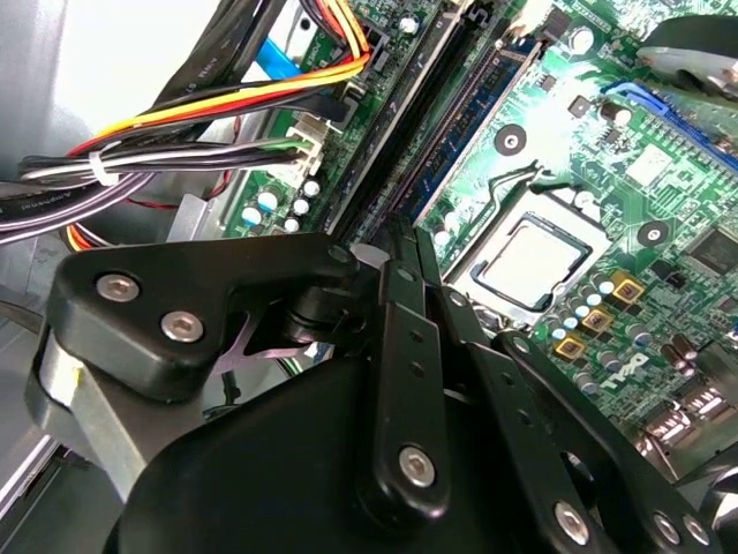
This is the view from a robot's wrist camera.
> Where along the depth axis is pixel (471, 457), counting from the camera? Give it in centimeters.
About 8.1 cm.
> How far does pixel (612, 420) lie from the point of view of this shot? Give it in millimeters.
About 245 mm.
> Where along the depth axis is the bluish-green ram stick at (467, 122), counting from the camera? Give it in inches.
About 6.5 in.
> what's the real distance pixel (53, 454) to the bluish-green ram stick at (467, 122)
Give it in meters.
About 0.200 m.
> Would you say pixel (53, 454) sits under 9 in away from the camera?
Yes.
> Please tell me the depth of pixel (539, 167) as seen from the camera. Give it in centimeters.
About 17.6 cm.
